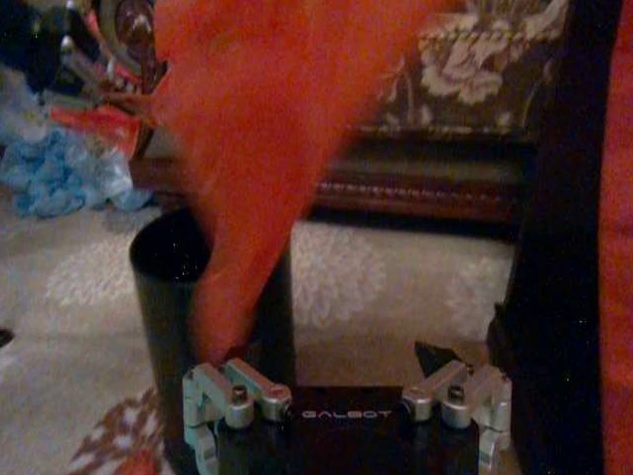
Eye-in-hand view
distance between the surface at <122, 430> and the surface at <526, 82>: 985 mm
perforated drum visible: No
